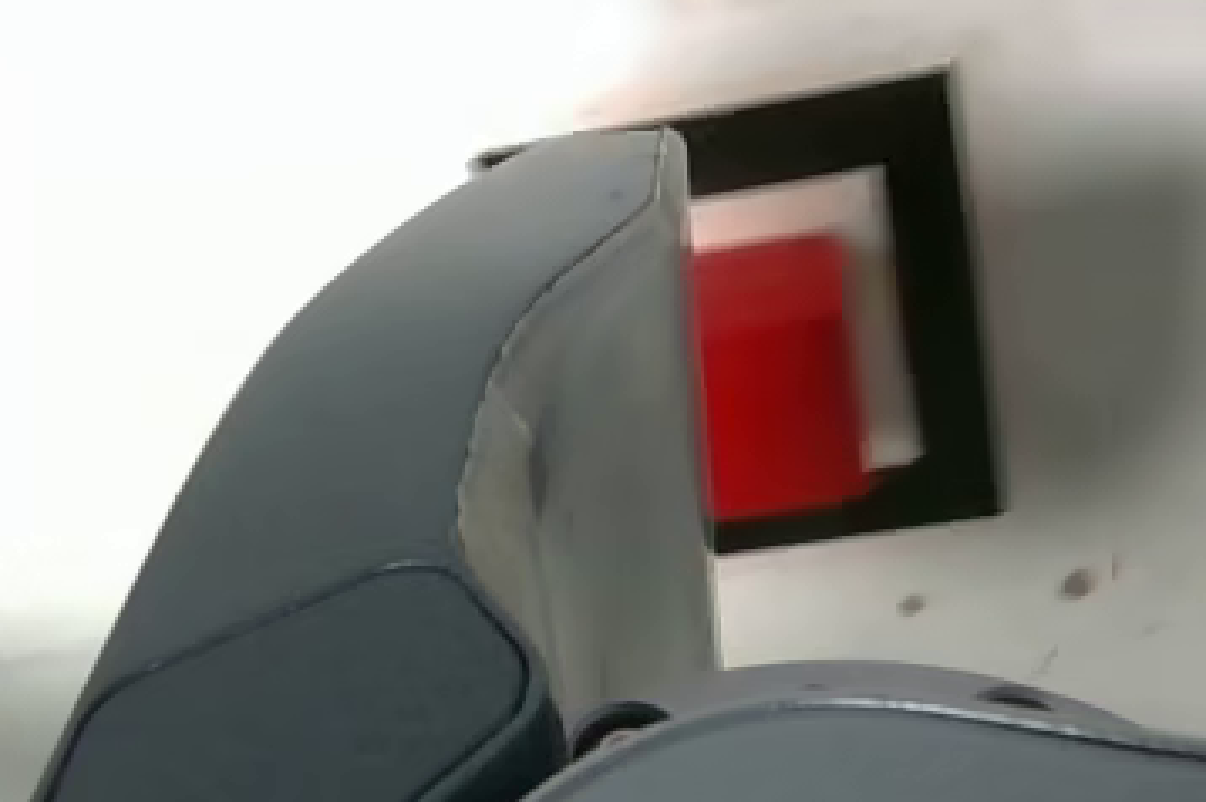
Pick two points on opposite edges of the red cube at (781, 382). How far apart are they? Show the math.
Physical span: about 5.5 cm
Edges: (769, 240), (792, 512)
Span in pixels = sqrt((792 - 769)^2 + (512 - 240)^2) = 273 px
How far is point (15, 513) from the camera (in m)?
0.311
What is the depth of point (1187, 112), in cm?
25.8
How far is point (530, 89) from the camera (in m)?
0.262
